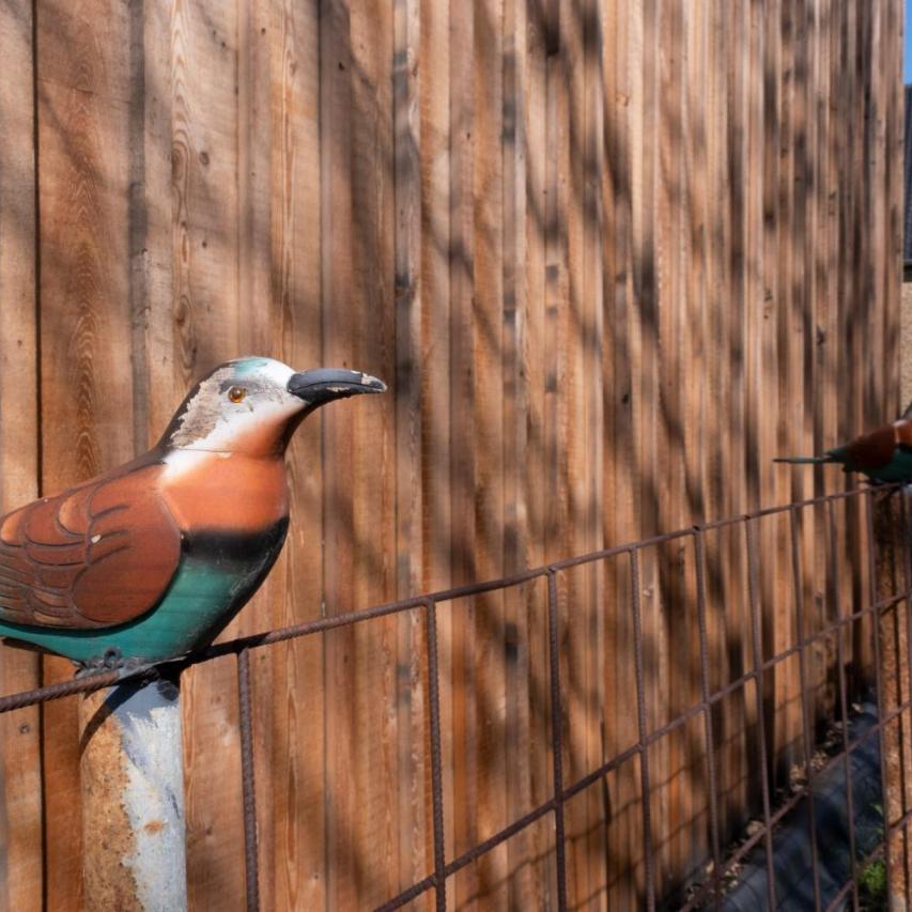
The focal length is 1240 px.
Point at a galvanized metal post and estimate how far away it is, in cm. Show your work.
Pixel: (132, 799)
Endpoints: (132, 681), (135, 908)
Size in the image = √((135 - 132)² + (908 - 681)²) = 227 px
True size ≈ 10.6 cm
Distance from the camera = focal length · true size / size in the image = 1240 · 10.6 / 227 = 57.9 cm
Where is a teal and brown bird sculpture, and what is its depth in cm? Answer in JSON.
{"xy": [106, 538], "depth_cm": 56.8}
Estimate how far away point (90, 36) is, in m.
0.830
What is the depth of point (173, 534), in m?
0.564
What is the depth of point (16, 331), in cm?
78.3
